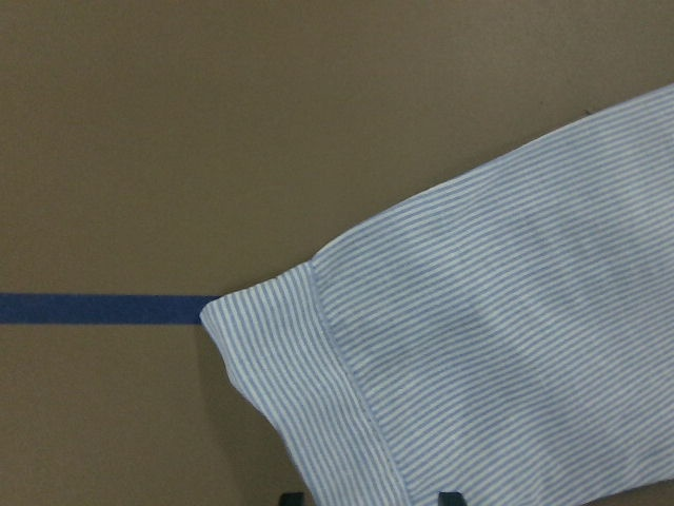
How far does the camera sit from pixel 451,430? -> That's 17.6 centimetres.
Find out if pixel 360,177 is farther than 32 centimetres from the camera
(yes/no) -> no
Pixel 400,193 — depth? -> 18.3 centimetres.
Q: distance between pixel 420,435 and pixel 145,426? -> Somewhere around 9.5 centimetres.
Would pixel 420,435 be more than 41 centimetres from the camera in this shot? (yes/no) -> no
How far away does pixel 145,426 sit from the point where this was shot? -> 16.5 centimetres, roughly.
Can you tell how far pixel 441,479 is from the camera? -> The depth is 17.3 centimetres.
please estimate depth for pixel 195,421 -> Looks like 16.8 centimetres.
